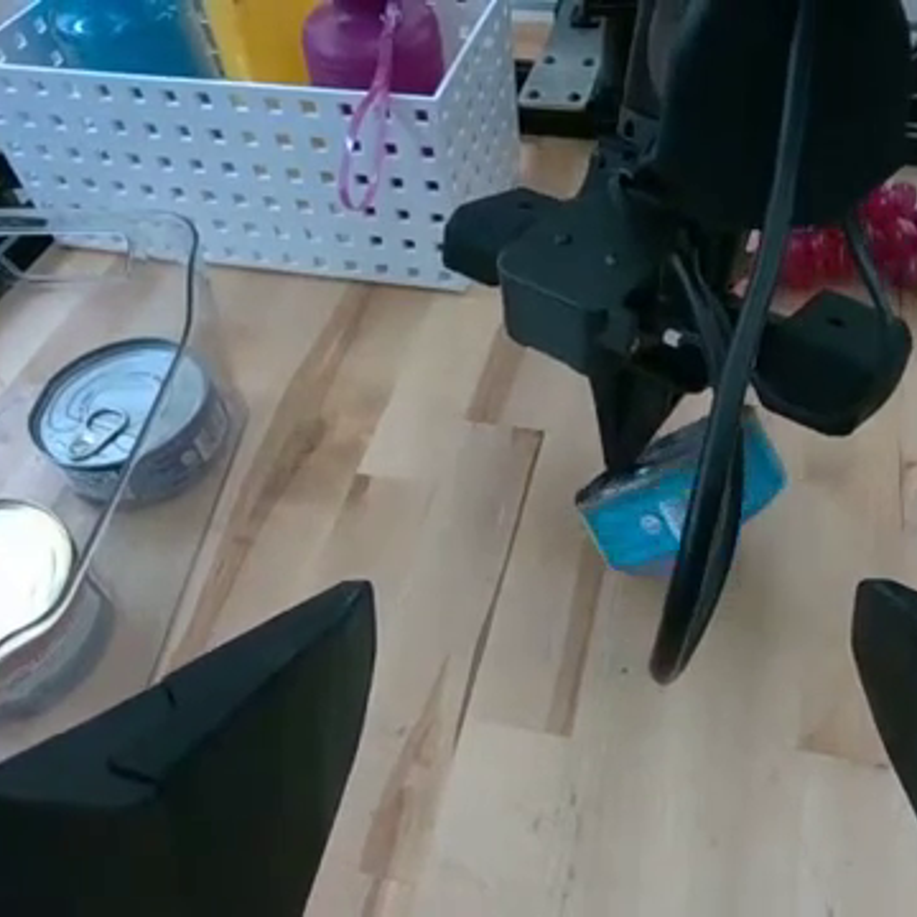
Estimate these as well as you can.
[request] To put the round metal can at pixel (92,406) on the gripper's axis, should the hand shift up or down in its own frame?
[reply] Down.
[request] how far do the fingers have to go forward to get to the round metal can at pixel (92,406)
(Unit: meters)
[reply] 0.290 m.
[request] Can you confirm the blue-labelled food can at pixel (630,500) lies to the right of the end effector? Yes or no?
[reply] Yes.
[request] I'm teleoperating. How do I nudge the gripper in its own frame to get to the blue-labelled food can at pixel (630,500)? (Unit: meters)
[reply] 0.024 m right; 0.074 m down; 0.218 m forward.
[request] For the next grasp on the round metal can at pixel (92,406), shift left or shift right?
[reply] Left.
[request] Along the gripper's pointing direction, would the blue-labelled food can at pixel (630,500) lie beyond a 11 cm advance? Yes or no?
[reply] Yes.
